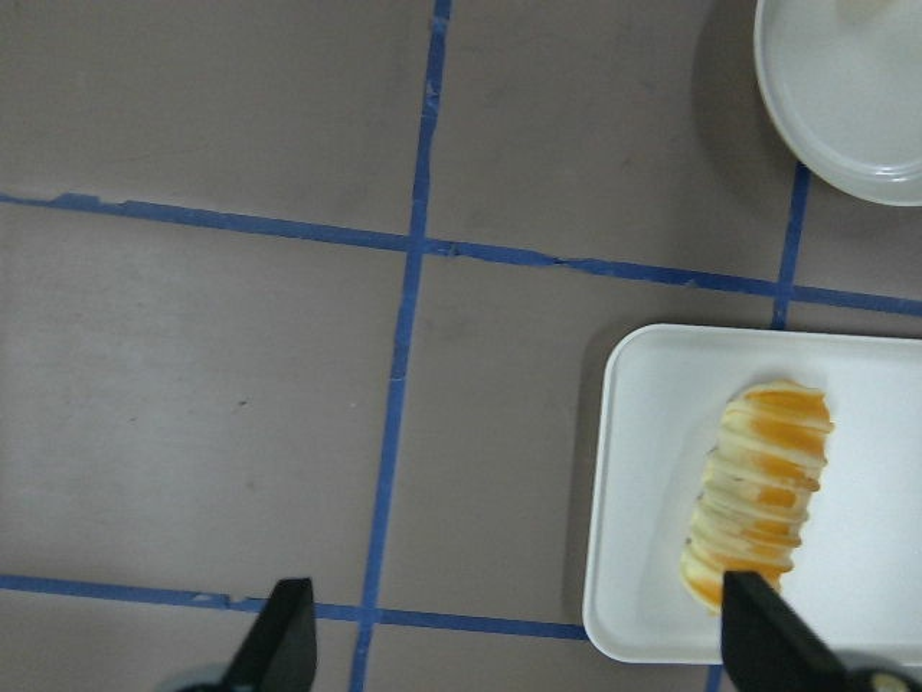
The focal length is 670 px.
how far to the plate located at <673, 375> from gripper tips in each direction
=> Looks like 0.120 m right, 0.012 m up and 0.273 m forward.
